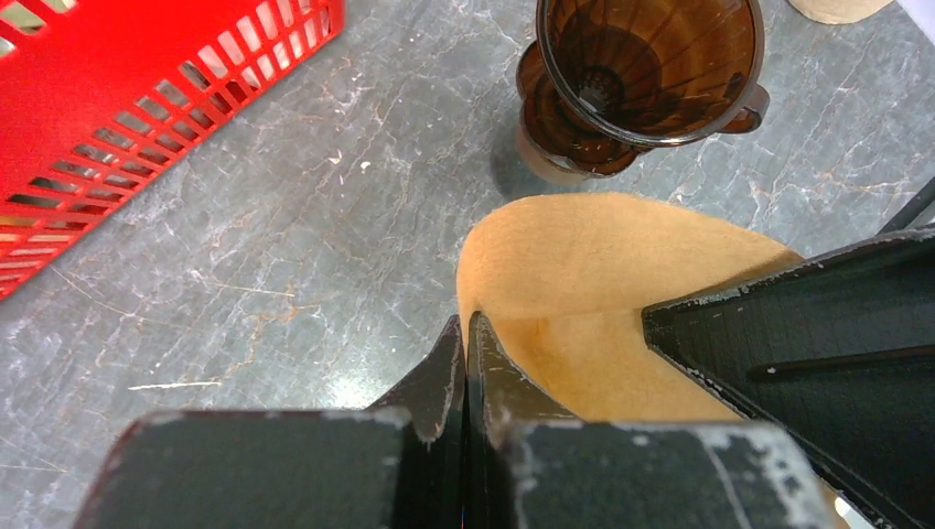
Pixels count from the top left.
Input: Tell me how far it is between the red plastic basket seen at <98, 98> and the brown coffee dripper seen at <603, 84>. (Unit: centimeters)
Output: about 28.2 cm
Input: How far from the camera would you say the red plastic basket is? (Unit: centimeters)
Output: about 25.6 cm
